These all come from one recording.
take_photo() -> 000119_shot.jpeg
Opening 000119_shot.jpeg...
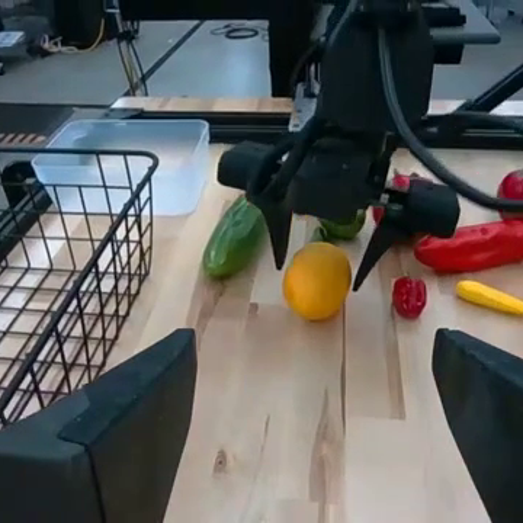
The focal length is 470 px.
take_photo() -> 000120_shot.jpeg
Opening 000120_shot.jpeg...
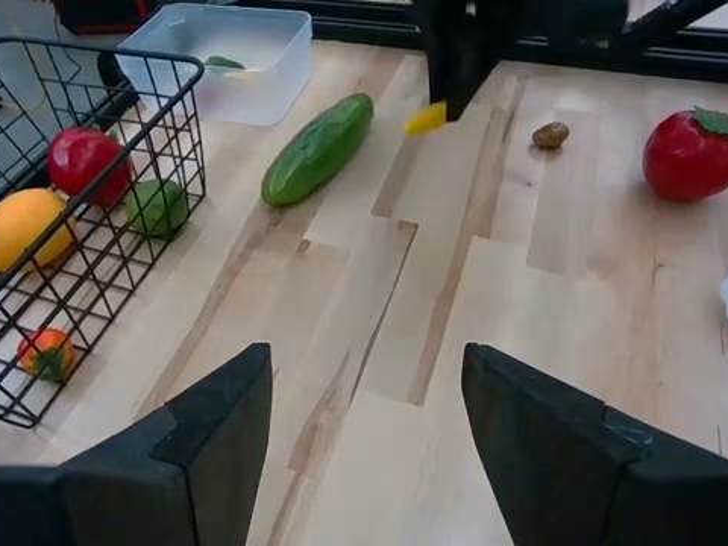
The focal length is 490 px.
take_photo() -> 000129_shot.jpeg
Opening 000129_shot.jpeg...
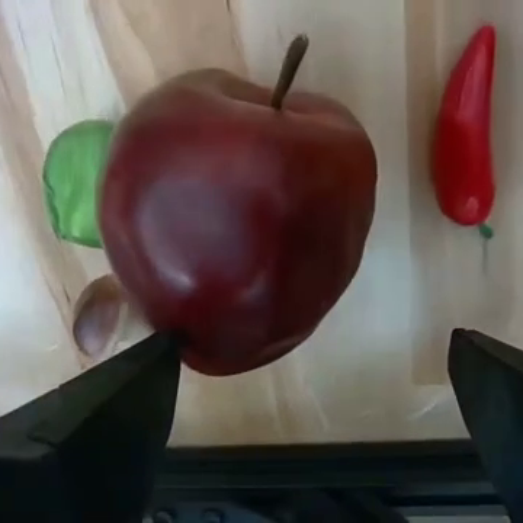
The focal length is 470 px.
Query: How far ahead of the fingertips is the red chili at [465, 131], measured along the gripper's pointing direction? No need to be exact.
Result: 3 centimetres
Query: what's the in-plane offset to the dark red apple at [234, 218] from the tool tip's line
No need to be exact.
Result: 2 centimetres to the left, 3 centimetres up
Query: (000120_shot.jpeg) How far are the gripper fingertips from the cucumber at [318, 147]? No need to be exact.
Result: 35 centimetres
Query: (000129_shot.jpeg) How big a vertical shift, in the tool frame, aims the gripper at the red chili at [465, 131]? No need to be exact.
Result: 5 centimetres up
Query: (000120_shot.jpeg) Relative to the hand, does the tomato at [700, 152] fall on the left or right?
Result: right
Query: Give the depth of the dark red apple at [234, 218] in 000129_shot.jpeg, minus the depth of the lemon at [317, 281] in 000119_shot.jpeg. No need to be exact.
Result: -30 centimetres
